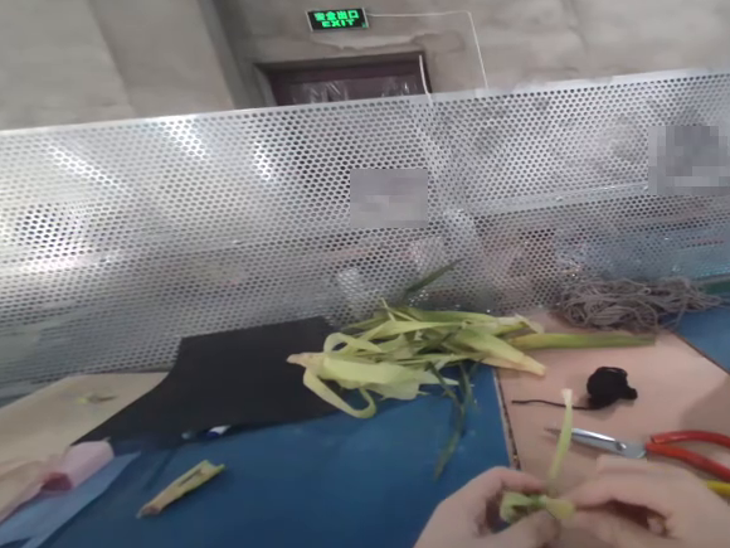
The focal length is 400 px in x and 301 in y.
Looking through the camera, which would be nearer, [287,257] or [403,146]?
[403,146]

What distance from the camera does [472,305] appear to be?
0.689 metres

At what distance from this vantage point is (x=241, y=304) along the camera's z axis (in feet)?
2.515

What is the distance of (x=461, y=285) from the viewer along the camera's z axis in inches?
26.49

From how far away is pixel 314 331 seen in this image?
73.8cm

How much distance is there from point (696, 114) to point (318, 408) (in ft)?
2.584

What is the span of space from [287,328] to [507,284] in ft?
1.218

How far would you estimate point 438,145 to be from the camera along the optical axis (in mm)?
576

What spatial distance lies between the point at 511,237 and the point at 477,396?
31.3 cm

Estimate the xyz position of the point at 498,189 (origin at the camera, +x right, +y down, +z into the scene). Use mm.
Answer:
(201, -175, 588)

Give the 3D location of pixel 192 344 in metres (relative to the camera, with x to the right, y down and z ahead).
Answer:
(-0.259, 0.143, 0.818)

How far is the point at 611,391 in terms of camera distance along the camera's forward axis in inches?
15.84

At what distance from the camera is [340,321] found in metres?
0.743

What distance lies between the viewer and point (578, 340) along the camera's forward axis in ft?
1.734

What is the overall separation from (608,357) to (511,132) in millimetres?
453

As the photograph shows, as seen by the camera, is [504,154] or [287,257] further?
[287,257]

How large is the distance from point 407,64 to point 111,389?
98.02 inches

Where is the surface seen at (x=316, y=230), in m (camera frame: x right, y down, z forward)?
(-0.072, -0.092, 0.686)

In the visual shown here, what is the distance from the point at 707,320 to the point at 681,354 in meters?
0.107

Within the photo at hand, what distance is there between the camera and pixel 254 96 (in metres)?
2.563

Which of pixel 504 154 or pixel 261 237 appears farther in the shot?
pixel 261 237
